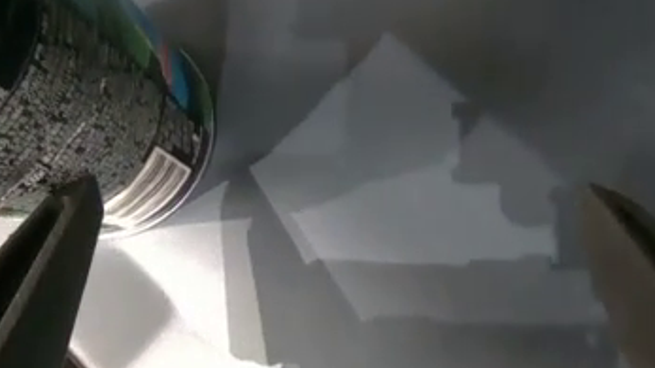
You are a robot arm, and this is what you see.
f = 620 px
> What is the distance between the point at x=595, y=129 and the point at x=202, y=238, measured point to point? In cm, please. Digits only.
13.0
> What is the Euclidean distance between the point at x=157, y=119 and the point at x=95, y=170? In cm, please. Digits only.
2.4
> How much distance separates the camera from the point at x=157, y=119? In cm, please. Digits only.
14.8
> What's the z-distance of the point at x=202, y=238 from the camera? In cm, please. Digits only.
19.9
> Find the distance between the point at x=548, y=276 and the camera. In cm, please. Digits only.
19.2
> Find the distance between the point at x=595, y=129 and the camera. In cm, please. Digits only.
20.1
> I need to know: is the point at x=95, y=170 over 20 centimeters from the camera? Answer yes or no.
No.
